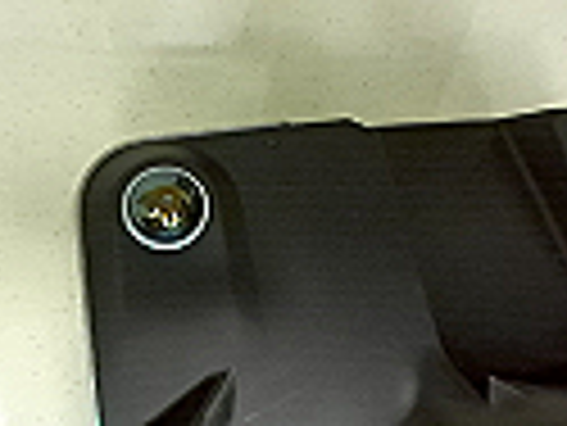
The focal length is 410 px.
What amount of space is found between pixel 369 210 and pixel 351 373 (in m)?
0.113

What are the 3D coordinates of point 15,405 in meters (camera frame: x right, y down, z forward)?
(-0.295, 0.213, 0.461)

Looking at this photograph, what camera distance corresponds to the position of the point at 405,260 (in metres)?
0.295

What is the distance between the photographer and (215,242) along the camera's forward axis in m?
0.266

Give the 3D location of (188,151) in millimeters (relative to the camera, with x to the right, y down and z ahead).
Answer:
(-63, -41, 276)

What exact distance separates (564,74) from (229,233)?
2.808ft

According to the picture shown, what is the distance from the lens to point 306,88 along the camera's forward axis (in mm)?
640

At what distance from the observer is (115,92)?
0.557m

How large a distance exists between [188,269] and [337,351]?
11.0 cm

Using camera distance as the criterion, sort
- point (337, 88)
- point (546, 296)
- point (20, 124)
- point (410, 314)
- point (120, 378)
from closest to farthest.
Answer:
1. point (120, 378)
2. point (410, 314)
3. point (546, 296)
4. point (20, 124)
5. point (337, 88)

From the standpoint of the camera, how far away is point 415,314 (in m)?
0.285

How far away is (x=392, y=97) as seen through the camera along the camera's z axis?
683mm

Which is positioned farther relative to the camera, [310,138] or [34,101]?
[34,101]

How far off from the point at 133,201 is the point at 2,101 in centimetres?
39.5

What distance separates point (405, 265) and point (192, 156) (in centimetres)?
16.8

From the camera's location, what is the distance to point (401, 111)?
68.2 centimetres

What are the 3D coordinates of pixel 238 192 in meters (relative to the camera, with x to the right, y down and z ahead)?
(-0.031, -0.014, 0.279)

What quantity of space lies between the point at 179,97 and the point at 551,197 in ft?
1.540

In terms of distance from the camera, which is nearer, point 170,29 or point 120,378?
point 120,378

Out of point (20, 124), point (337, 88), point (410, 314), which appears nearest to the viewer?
point (410, 314)

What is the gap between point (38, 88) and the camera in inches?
21.01

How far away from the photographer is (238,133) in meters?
0.291

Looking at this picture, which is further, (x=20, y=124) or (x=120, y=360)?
(x=20, y=124)
